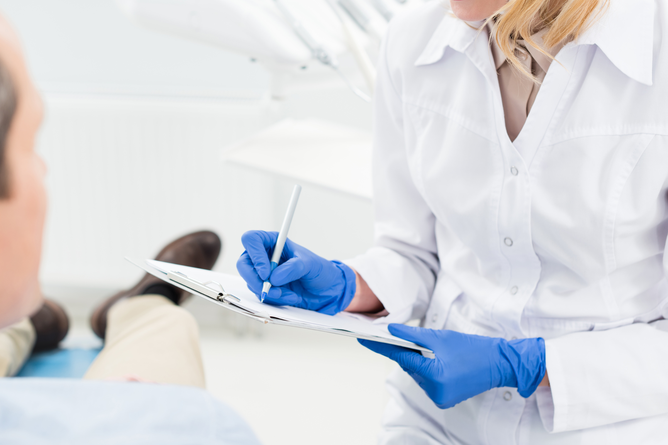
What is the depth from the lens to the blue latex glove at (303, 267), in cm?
126.0
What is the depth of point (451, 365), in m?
1.241
